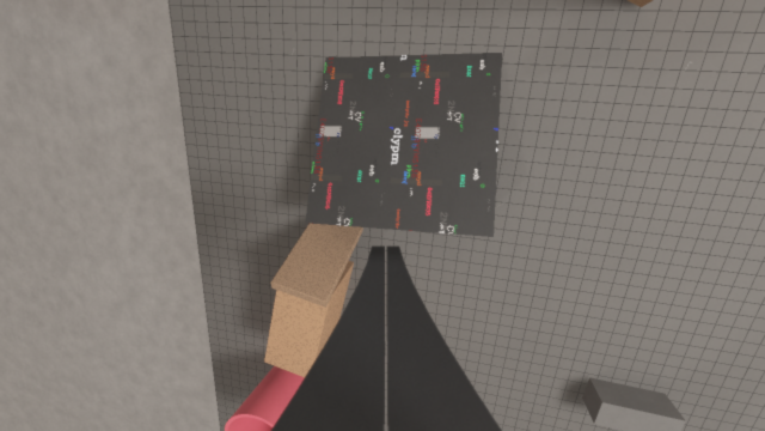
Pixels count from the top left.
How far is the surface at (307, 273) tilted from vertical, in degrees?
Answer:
~27 deg.
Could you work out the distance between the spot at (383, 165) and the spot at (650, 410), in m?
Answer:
~0.289 meters.
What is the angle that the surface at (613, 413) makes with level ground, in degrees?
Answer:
~0 deg.
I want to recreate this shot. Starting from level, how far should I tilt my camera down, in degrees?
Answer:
~69 deg.
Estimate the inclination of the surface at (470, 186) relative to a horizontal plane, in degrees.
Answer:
~25 deg.
